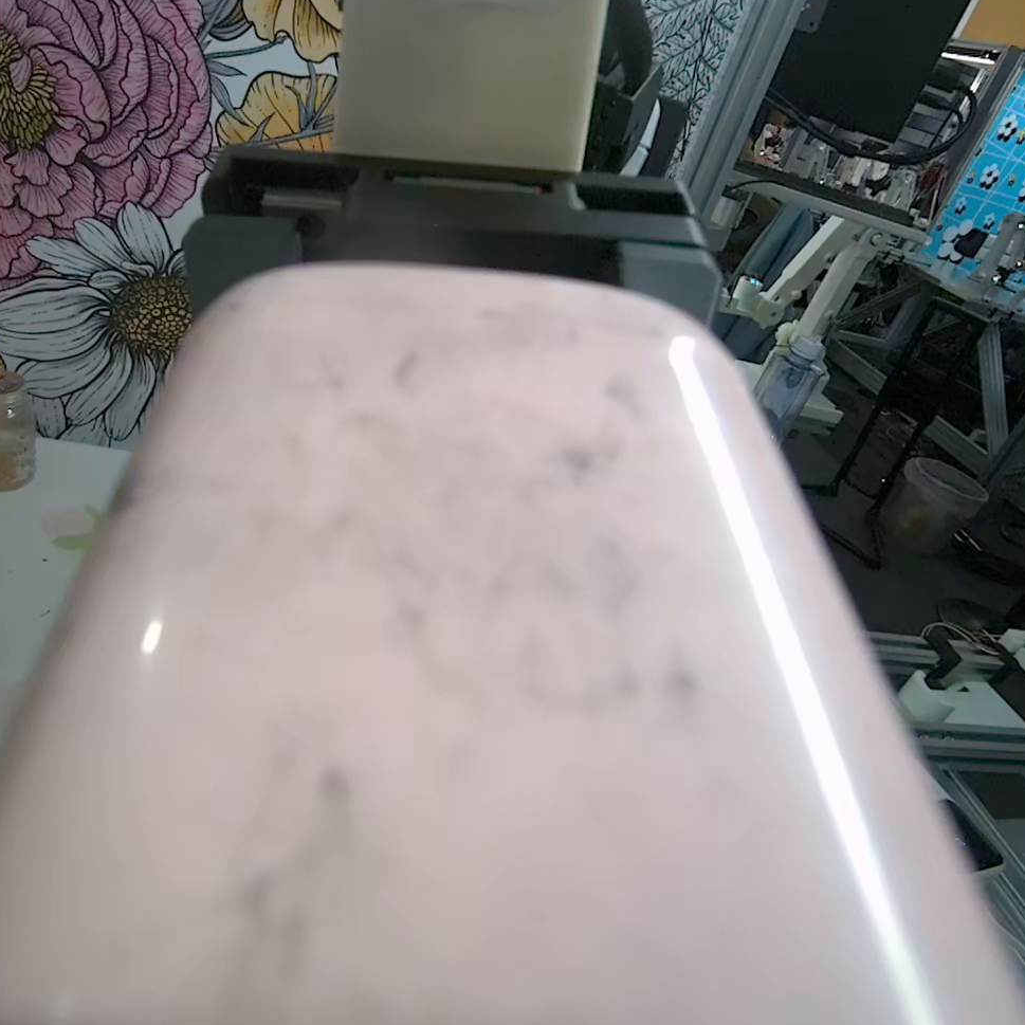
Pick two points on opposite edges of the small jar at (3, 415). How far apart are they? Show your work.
Physical size ≈ 10.4 cm
Endpoints: (3, 369), (3, 490)
Apparent size = 490 − 369 = 121 px
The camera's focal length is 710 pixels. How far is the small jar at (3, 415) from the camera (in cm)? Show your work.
Depth = focal length × physical size ÷ apparent size = 710 × 10.4 ÷ 121 = 61.0 cm
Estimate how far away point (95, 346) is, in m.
0.756
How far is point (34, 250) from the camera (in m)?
0.700
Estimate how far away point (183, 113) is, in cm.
65.5
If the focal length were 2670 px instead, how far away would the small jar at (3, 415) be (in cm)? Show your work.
Depth = focal length × physical size ÷ apparent size = 2670 × 10.4 ÷ 121 = 229.5 cm
